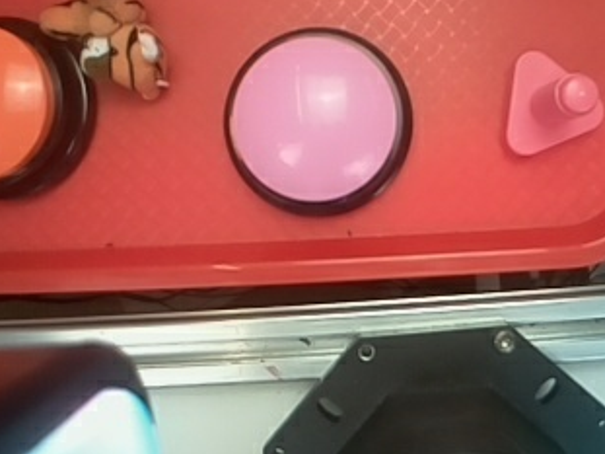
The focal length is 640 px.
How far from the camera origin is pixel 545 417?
0.262 meters

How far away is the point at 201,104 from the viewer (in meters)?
0.300

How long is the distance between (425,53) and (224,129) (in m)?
0.099

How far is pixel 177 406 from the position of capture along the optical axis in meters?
0.301

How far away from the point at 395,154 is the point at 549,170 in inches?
2.94

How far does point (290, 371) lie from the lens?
29.3 centimetres

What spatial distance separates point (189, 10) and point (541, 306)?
0.689 feet

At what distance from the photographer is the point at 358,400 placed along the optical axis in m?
0.274

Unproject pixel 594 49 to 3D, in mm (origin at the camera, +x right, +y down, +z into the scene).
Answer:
(137, -83, 283)

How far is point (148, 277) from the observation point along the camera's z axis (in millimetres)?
297

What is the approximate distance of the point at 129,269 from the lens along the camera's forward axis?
0.299m

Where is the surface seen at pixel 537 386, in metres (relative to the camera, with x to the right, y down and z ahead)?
(0.097, 0.067, 0.264)

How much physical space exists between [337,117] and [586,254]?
0.129 meters

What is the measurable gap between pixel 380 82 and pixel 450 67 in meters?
0.044

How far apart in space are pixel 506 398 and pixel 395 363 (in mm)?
48

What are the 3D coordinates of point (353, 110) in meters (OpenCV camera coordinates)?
(0.020, -0.048, 0.267)

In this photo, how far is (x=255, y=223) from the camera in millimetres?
300

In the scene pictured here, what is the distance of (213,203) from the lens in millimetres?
301
